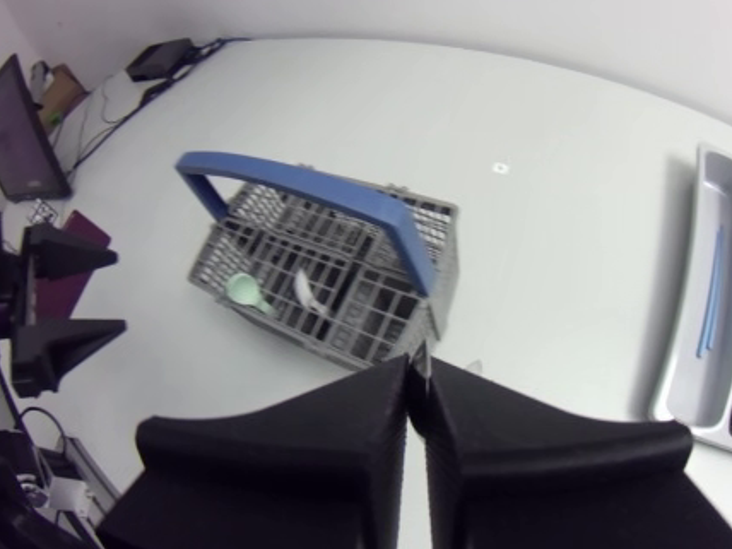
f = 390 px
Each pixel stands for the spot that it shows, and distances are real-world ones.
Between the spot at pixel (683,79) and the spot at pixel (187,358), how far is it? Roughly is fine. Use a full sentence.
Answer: The spot at pixel (683,79) lies at a distance from the spot at pixel (187,358) of about 837 mm.
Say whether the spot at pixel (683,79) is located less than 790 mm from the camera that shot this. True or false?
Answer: true
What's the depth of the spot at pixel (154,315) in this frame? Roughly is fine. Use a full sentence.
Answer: The spot at pixel (154,315) lies at roughly 497 mm from the camera.
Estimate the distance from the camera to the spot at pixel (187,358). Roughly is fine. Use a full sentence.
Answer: Along the camera's viewing axis, the spot at pixel (187,358) is 451 mm out.
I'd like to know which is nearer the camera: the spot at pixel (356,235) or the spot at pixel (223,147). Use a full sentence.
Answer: Of the spot at pixel (356,235) and the spot at pixel (223,147), the shallower in depth is the spot at pixel (356,235).
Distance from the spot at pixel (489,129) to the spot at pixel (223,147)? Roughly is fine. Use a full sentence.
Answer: In the real scene, the spot at pixel (223,147) and the spot at pixel (489,129) are separated by 439 mm, point to point.
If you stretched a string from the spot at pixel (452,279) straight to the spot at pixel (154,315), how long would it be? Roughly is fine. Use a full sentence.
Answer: The real-world distance between the spot at pixel (452,279) and the spot at pixel (154,315) is approximately 412 mm.
